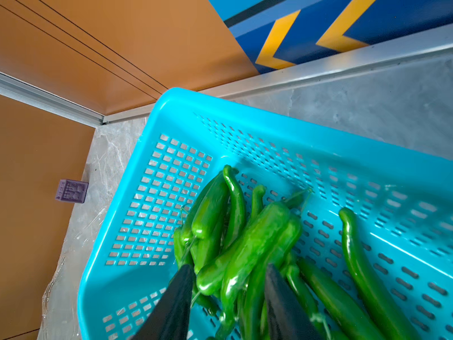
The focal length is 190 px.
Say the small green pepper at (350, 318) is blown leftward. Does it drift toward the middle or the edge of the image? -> the middle
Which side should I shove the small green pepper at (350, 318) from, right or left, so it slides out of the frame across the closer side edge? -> left
